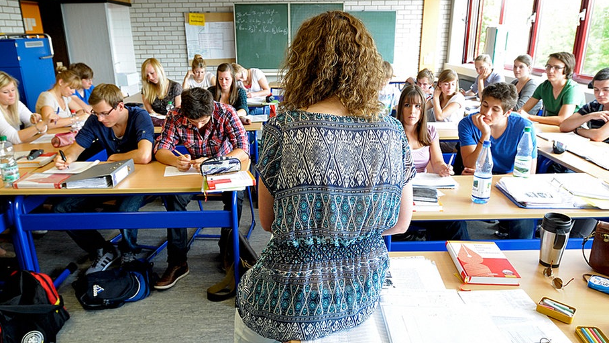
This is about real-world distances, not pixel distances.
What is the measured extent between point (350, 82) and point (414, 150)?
6.15 feet

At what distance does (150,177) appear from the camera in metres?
2.58

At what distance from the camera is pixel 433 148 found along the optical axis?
2.78 meters

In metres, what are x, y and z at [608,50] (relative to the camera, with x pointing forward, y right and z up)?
(4.38, 3.02, 1.20)

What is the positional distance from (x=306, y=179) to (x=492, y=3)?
709 centimetres

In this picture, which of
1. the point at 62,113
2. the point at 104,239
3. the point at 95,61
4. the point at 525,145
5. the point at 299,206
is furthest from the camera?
the point at 95,61

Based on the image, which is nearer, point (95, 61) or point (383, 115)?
point (383, 115)

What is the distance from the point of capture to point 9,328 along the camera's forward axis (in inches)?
77.7

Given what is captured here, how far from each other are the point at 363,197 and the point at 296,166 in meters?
0.18

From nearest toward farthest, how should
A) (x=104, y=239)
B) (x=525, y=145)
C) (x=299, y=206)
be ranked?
(x=299, y=206) → (x=525, y=145) → (x=104, y=239)

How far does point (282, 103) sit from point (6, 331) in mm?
1805

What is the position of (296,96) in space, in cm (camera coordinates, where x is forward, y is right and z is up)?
(106, -2, 18)

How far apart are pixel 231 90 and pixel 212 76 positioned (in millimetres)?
1591

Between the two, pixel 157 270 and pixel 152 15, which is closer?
pixel 157 270

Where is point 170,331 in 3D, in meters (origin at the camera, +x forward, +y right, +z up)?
(2.35, -0.73, -0.88)

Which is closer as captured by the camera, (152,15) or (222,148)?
(222,148)

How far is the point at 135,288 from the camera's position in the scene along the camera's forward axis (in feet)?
8.60

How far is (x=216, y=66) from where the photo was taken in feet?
25.5

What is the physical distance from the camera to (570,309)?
1.19 metres

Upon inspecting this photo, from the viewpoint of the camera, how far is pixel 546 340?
3.58 ft

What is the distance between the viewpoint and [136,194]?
2901 millimetres

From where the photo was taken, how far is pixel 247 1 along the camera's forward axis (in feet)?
24.4

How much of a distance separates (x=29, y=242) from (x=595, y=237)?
2.87 m
